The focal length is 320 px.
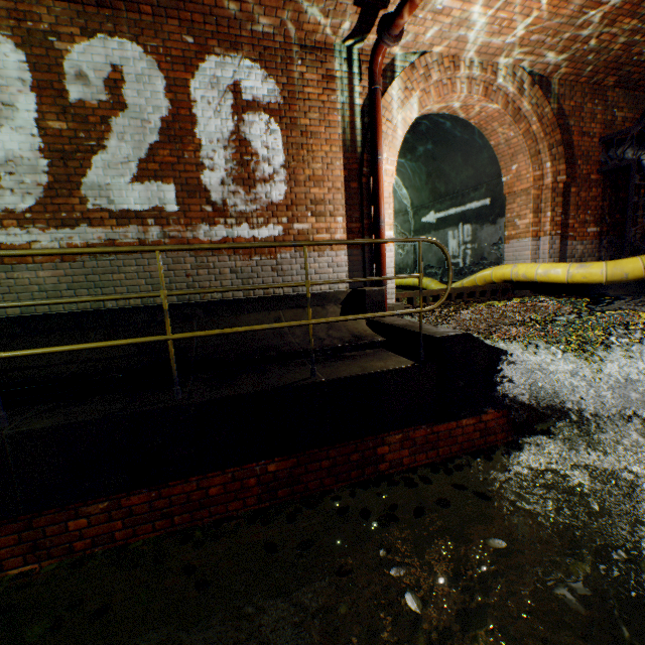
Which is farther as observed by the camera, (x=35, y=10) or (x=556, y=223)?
(x=556, y=223)

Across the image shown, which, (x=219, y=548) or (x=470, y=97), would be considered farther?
(x=470, y=97)

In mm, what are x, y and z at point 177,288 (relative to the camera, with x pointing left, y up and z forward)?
(2123, 496, 4734)

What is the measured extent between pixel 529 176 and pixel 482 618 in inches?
296

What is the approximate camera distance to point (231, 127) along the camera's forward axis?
4672 millimetres

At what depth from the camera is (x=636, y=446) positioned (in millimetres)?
4895

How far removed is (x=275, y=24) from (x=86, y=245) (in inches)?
159

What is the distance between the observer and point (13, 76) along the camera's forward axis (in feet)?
12.7

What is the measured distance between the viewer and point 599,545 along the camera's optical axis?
526 cm

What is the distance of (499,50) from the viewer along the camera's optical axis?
546cm

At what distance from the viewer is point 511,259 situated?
7.16 meters

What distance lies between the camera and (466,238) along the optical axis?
9312mm

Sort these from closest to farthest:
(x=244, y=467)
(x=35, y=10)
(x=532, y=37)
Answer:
(x=244, y=467) → (x=35, y=10) → (x=532, y=37)

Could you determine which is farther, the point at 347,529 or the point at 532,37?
the point at 532,37

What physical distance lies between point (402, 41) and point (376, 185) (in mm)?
2261

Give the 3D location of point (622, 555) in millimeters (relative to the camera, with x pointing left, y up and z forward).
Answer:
(-4794, -3730, 5156)

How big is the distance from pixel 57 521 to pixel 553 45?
9254 millimetres

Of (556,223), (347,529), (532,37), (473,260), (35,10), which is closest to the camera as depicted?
(347,529)

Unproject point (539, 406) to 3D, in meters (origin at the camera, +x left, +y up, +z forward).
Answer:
(-2.98, -1.15, 4.43)

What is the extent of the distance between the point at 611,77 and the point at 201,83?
25.7ft

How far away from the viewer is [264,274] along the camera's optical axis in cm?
509

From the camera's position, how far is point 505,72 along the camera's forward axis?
579cm

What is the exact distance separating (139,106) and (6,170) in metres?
1.80
